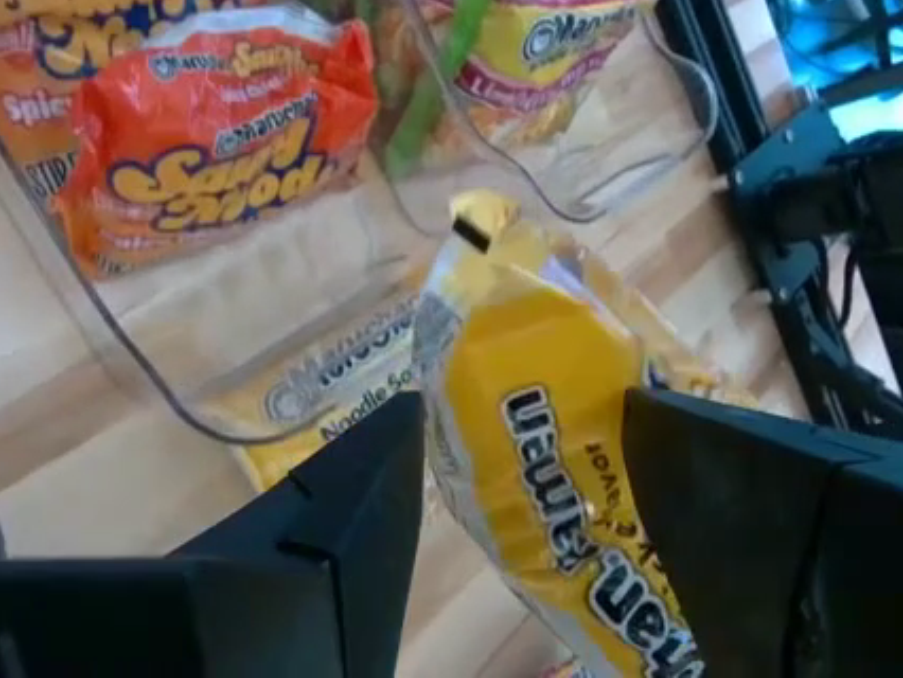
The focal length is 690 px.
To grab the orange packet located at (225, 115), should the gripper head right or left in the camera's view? left
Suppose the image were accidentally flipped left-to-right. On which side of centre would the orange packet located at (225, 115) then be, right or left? right
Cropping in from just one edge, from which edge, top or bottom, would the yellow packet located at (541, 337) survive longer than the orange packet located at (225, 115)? top
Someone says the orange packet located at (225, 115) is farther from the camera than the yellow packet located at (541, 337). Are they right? yes
